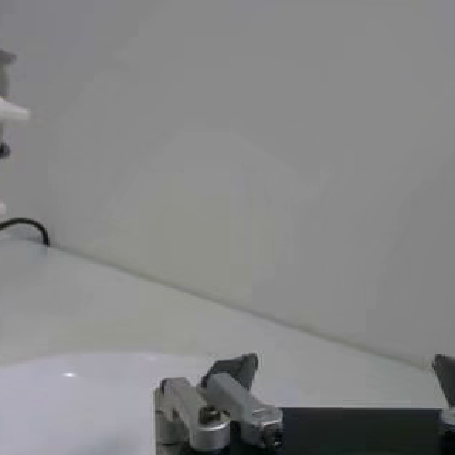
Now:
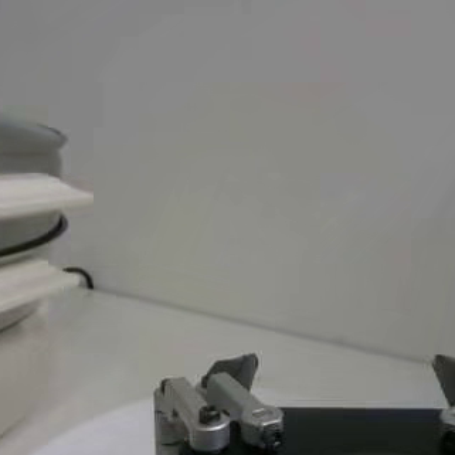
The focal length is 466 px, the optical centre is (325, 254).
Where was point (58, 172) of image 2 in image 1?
[3, 91]
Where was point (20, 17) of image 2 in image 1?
out of view
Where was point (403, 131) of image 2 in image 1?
[395, 104]
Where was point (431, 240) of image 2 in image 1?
[415, 224]
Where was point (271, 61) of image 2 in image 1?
[263, 18]
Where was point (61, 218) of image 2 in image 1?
[2, 146]
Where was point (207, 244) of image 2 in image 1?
[178, 209]
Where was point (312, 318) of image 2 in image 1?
[282, 298]
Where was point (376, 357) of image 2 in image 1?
[345, 346]
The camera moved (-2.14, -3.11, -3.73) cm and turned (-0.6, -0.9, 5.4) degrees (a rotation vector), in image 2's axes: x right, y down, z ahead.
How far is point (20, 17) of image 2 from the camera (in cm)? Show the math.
Same point in image 1: out of view, so can't triangulate
Depth by eye ≈ 57.6 cm
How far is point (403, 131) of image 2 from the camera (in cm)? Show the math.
Same point in image 1: (395, 104)
Lens distortion: small
Corrected for the turn = (395, 104) rotated by (0.6, 0.9, -5.4) degrees = (388, 92)
Shift in y = 92 - 131 = -39 px
Pixels from centre = 92 - 254 = -162 px
Depth = (focal length × move down - pixels from centre × move ahead) / shift = (466 × (-3.11) - (-162) × (-3.73)) / (-39) = (-1449.26 - 604.26) / (-39) = -2053.52 / (-39) = 52.7 cm
